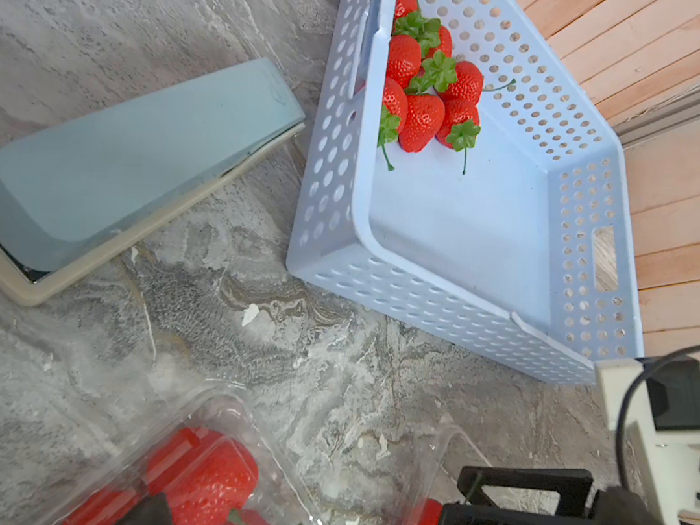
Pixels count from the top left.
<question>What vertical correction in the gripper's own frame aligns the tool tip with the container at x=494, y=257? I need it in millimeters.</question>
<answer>Down by 89 mm</answer>
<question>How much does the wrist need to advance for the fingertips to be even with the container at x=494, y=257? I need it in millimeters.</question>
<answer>Approximately 296 mm</answer>
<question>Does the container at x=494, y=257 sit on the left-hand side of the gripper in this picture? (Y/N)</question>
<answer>N</answer>
